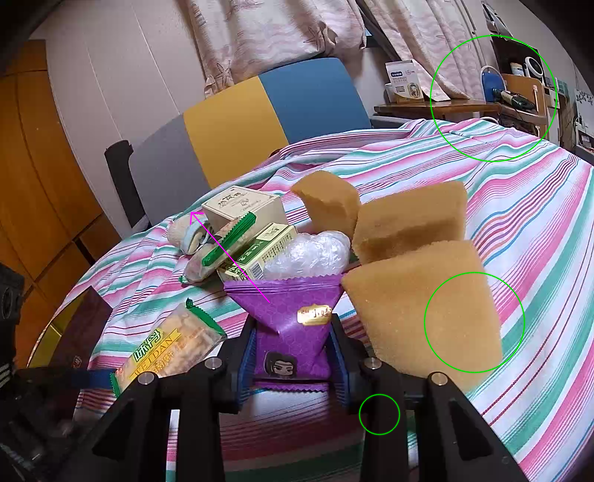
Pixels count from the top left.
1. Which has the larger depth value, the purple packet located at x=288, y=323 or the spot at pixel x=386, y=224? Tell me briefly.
The spot at pixel x=386, y=224, I'd say.
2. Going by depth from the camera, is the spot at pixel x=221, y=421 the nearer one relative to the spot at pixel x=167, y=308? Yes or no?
yes
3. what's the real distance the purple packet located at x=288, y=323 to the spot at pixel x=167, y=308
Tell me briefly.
17.7 cm or so.
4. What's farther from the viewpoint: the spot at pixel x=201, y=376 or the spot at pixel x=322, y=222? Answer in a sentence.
The more distant is the spot at pixel x=322, y=222.
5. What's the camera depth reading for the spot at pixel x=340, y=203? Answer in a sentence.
The camera is 15.9 cm from the spot at pixel x=340, y=203.
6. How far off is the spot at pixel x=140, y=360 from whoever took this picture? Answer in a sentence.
The camera is 13.0 cm from the spot at pixel x=140, y=360.
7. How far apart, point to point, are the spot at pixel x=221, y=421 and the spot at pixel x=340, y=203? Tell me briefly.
Approximately 16.3 cm.
